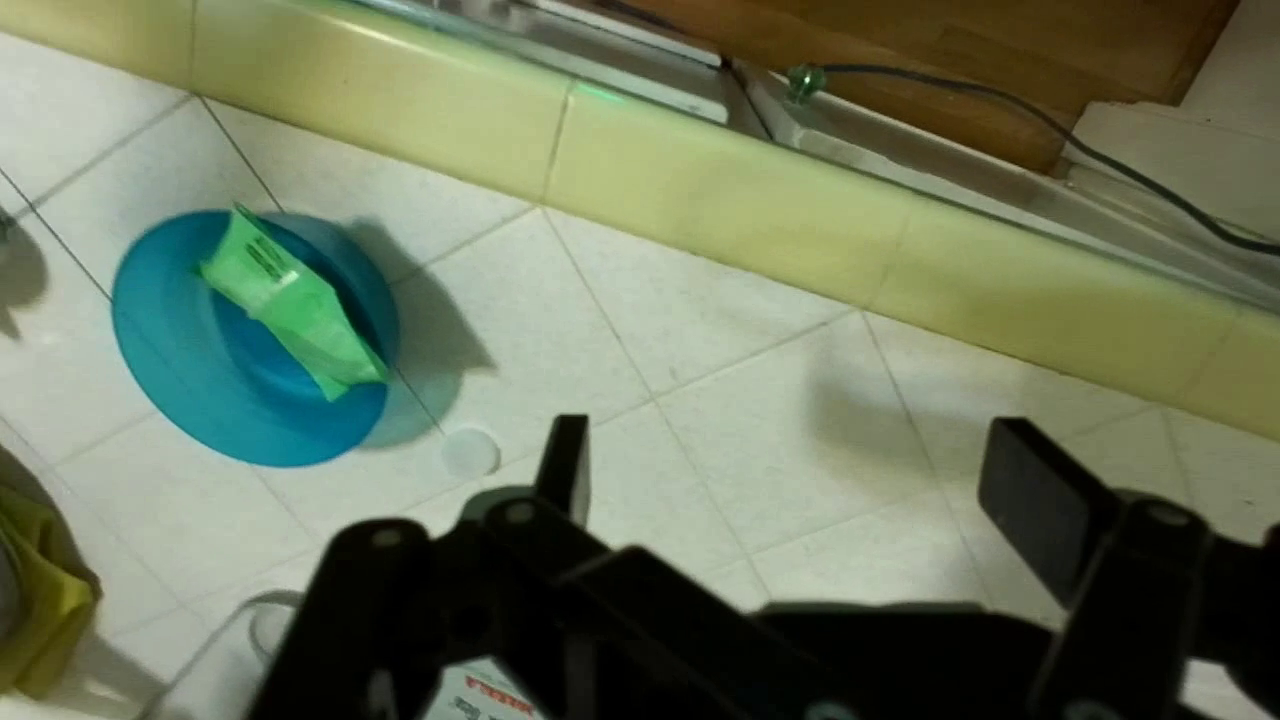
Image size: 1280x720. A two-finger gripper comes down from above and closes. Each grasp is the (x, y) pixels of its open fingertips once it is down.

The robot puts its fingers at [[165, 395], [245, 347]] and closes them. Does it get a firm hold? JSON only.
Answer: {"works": true}

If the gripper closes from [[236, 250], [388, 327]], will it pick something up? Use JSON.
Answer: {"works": false, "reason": "too_narrow"}

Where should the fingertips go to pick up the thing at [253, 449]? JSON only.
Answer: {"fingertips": [[267, 357], [409, 301]]}

